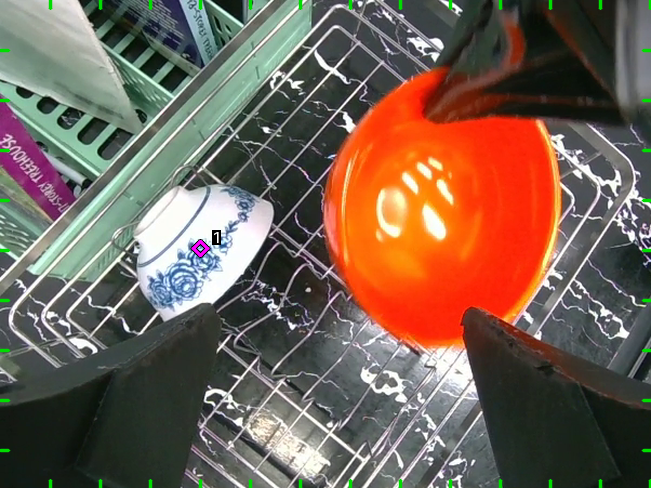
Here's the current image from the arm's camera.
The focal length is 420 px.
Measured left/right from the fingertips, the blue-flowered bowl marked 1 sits 9.3 centimetres to the left.
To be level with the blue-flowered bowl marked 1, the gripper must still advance 9.6 centimetres.
